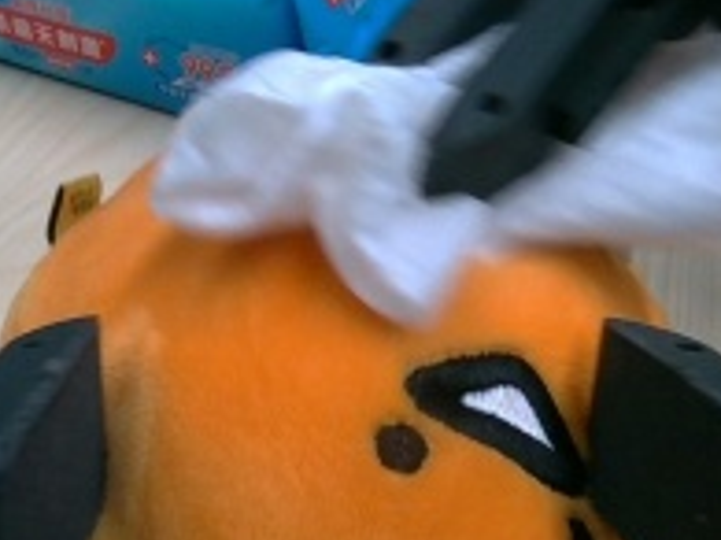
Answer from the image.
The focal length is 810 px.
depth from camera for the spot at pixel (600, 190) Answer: about 4.4 inches
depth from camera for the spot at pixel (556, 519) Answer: about 3.5 inches
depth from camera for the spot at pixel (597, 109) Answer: about 4.4 inches
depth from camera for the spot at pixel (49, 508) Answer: about 2.8 inches
